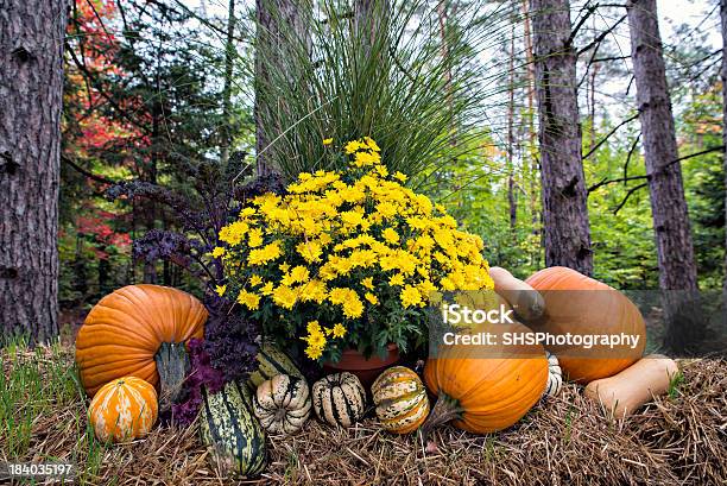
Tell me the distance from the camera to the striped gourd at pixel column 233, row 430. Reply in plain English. Roughly 957 mm from the viewpoint.
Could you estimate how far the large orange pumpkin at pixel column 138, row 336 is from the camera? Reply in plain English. 1079 mm from the camera.
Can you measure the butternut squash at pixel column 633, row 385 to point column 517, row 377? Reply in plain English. About 339 mm apart.
